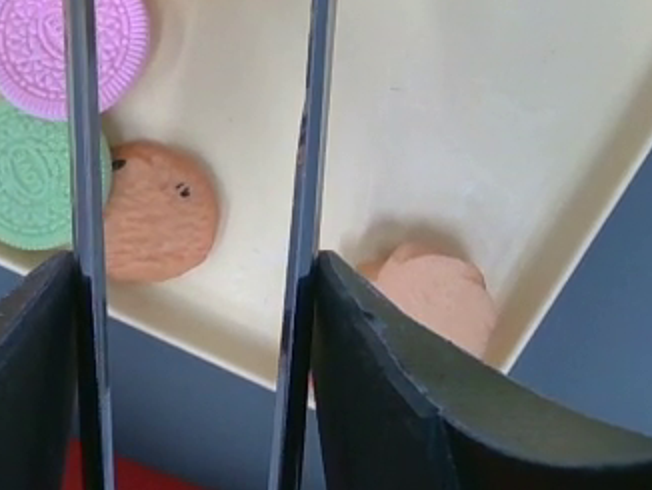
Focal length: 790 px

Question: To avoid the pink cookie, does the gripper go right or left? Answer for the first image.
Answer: right

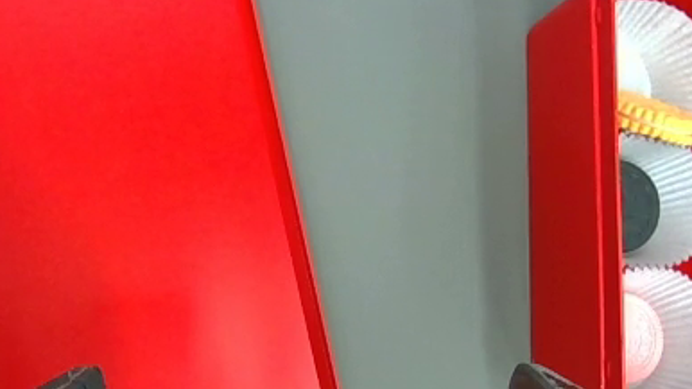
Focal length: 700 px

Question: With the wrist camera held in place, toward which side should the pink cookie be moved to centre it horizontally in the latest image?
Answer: left

